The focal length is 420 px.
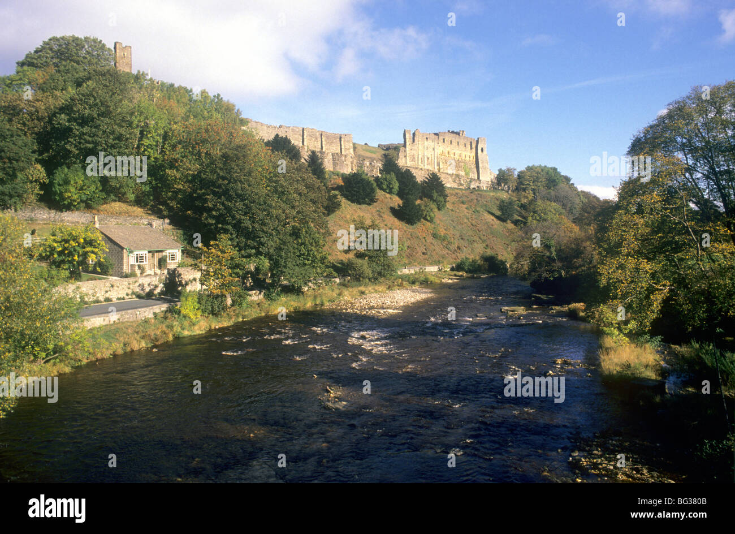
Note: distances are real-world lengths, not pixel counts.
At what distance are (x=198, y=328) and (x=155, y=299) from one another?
4.85 m

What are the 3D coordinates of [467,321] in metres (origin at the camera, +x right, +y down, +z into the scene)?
(6.20, 3.37, 26.08)

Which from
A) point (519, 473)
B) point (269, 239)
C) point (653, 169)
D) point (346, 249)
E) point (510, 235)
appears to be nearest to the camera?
point (519, 473)

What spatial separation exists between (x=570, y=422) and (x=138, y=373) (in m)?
15.6

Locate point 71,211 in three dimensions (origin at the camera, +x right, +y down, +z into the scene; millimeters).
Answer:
(-22876, -4261, 32625)

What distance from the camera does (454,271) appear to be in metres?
53.6

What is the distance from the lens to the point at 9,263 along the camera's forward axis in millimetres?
14070

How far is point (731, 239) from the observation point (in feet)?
46.7

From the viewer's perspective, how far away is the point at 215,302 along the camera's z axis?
2572 centimetres

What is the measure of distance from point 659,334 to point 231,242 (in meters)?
25.0

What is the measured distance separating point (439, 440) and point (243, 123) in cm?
5389

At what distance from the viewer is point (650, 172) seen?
60.0 feet

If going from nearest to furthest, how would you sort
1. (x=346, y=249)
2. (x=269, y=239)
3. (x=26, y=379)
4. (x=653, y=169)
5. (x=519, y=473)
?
1. (x=519, y=473)
2. (x=26, y=379)
3. (x=653, y=169)
4. (x=269, y=239)
5. (x=346, y=249)

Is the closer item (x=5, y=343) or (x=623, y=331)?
(x=5, y=343)

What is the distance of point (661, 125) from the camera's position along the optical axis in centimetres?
2308

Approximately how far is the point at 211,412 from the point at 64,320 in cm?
814

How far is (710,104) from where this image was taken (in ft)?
64.9

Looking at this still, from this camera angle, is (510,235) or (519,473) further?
(510,235)

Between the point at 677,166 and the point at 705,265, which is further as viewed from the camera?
the point at 677,166

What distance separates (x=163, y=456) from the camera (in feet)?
34.7

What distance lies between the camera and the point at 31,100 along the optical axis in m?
35.7

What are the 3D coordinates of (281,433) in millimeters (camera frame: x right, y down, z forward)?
(-2410, 4653, 11797)

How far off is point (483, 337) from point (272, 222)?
17.0 metres
